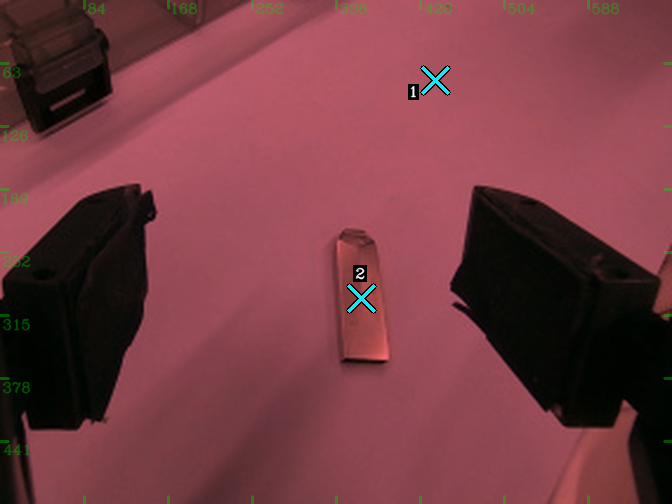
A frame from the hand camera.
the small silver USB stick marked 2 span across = 14 millimeters
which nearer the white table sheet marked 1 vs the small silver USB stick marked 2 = the small silver USB stick
